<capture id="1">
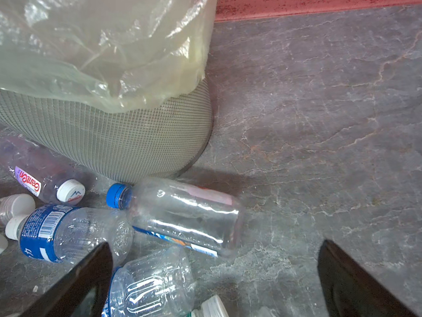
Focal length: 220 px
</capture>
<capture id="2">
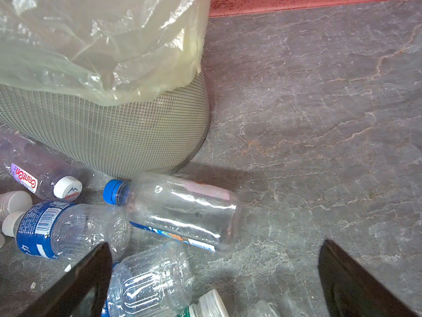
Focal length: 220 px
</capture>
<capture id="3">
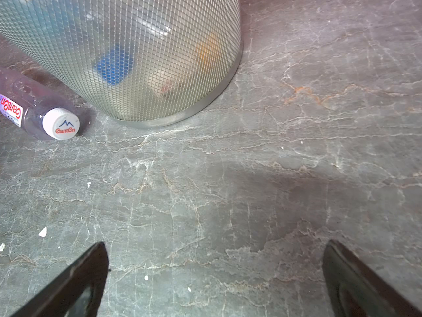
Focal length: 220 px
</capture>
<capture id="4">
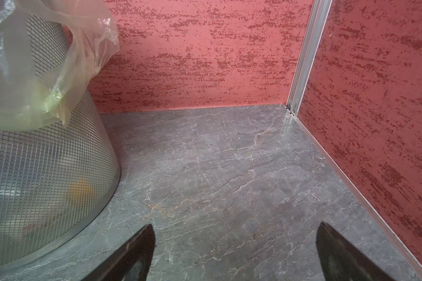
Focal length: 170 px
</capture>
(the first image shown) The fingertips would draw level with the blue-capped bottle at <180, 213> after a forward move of 4.9 inches.
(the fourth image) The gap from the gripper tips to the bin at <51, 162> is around 8.9 inches.
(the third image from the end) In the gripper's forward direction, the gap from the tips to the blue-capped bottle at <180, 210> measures 4.9 inches.
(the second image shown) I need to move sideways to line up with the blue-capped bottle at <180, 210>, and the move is 1.3 inches to the left.
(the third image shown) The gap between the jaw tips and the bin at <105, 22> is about 5.8 inches.
